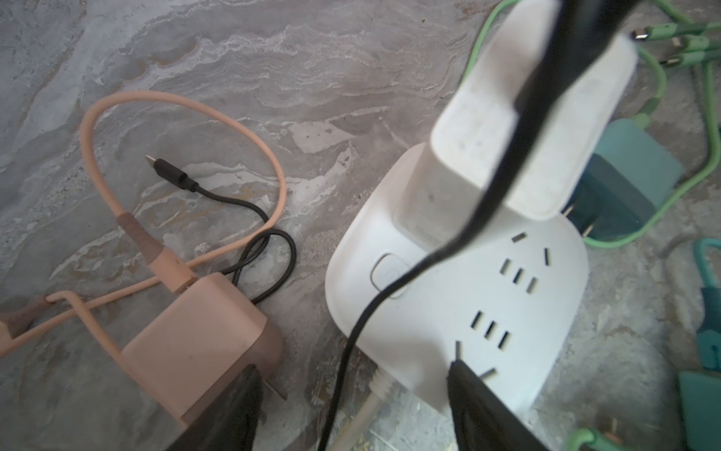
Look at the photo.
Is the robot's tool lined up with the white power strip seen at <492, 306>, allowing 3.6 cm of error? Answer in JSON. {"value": false}
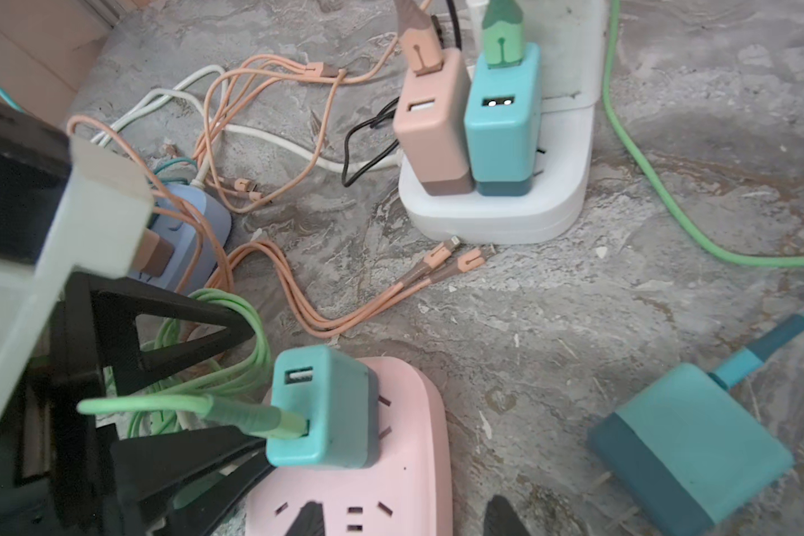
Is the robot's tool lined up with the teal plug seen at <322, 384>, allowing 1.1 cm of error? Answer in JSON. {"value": false}
